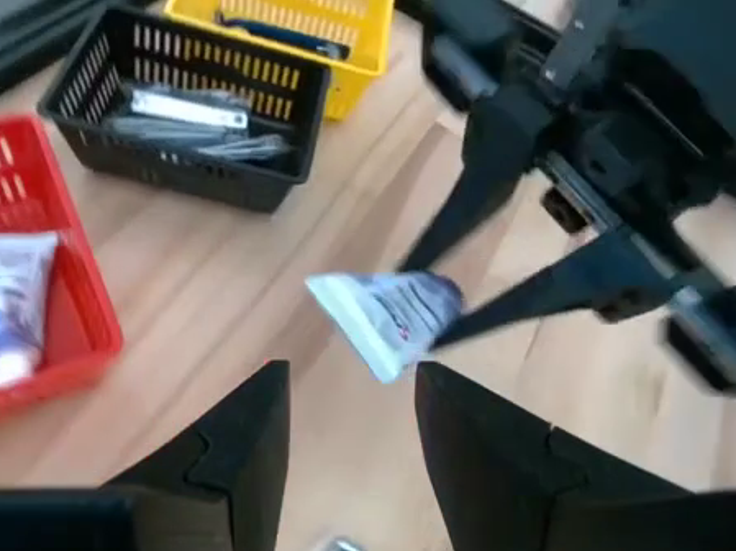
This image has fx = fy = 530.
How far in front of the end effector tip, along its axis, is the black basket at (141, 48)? Approx. 0.297 meters.
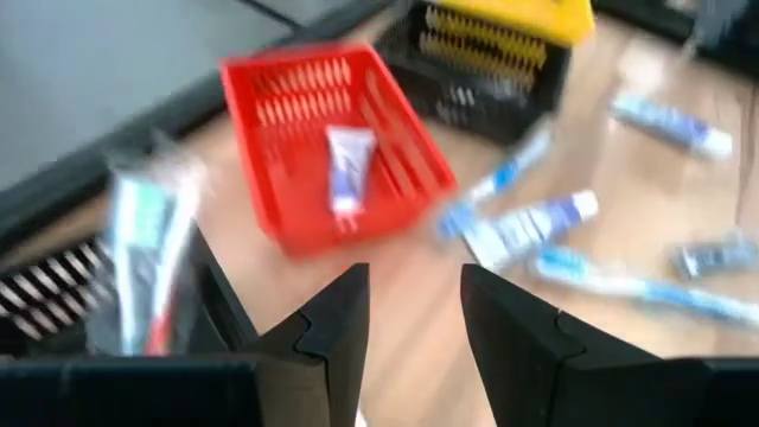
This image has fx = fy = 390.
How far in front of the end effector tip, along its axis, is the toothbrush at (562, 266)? Approx. 0.128 meters.
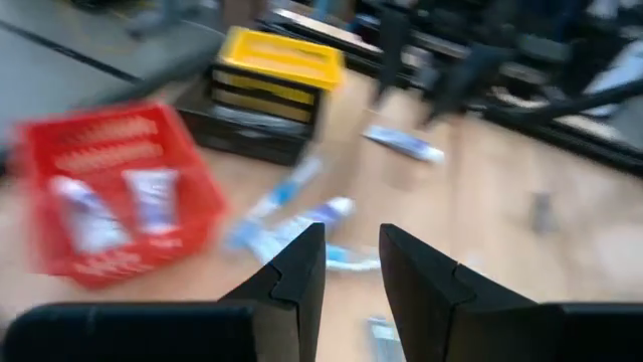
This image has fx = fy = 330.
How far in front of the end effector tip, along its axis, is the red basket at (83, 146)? Approx. 0.182 meters.
